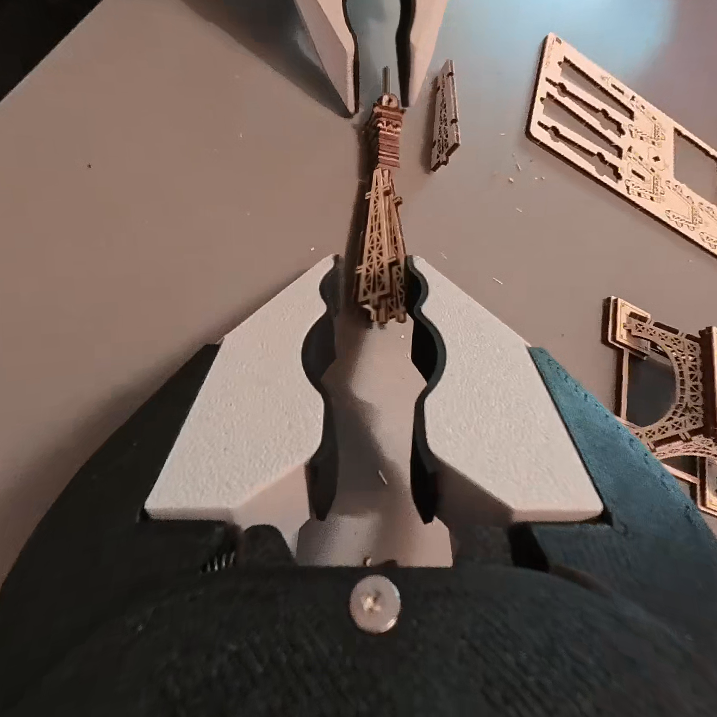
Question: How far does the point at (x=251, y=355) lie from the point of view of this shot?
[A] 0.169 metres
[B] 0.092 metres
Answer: B

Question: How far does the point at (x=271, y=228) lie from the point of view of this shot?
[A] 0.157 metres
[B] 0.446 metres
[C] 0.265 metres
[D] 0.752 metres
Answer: A

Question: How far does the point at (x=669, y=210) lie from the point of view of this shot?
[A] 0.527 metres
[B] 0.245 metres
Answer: B

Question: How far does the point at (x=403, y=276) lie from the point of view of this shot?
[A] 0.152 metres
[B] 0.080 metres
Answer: A

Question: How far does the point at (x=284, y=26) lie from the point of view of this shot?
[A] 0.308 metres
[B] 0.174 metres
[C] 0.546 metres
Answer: B

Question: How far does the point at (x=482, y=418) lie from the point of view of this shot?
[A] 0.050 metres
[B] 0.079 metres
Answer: B

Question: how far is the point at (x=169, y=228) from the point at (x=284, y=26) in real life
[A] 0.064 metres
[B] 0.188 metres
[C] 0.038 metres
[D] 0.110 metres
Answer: D

